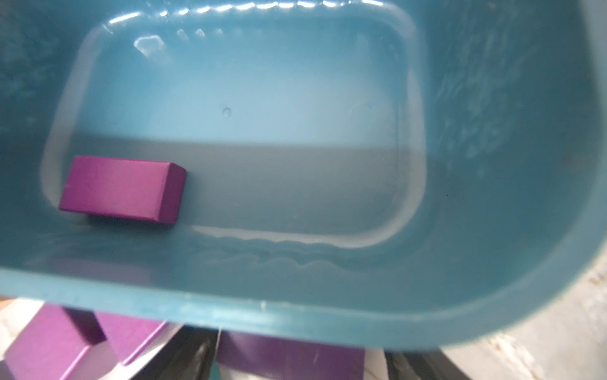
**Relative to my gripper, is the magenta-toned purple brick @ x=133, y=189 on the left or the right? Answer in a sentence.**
To grasp the magenta-toned purple brick @ x=133, y=189, the jaws have to slide left.

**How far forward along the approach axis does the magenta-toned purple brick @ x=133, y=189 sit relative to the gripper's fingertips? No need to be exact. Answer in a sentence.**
Depth-wise, along the approach, the magenta-toned purple brick @ x=133, y=189 lies in front of the fingers by 3 cm.

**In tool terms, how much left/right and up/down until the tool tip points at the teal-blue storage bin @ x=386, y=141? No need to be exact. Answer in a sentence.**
To face the teal-blue storage bin head-on, the hand should translate 5 cm right and 6 cm up.

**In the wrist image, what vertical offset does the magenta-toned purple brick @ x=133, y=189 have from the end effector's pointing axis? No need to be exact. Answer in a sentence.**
In the end effector frame, the vertical misalignment between the approach axis and the magenta-toned purple brick @ x=133, y=189 is 4 cm up.

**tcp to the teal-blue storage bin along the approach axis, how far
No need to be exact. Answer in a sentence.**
The fingertips would draw level with the teal-blue storage bin after a forward move of 5 cm.

